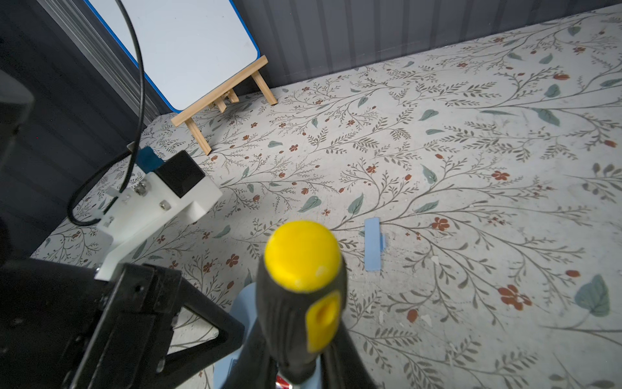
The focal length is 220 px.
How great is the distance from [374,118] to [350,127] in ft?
0.146

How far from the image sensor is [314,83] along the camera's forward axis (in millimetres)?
543

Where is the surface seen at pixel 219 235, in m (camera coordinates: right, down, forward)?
(-0.122, 0.062, 0.326)

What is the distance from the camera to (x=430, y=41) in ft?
1.577

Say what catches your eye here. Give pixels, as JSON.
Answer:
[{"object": "screwdriver", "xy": [300, 289]}]

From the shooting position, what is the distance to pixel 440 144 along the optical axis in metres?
0.307

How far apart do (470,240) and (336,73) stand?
457 mm

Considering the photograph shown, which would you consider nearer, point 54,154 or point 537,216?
point 537,216

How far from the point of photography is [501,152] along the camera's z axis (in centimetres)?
27.0

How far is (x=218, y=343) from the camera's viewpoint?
156 mm

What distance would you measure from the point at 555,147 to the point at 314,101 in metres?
0.380

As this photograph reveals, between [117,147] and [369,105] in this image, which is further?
[117,147]

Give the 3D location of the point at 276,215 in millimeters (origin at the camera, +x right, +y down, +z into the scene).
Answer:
(-36, 33, 317)

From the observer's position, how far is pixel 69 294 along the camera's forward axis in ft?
0.350

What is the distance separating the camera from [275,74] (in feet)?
1.977

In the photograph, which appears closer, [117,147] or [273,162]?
[273,162]

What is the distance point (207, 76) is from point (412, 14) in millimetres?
437

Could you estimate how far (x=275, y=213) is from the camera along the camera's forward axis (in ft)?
1.046
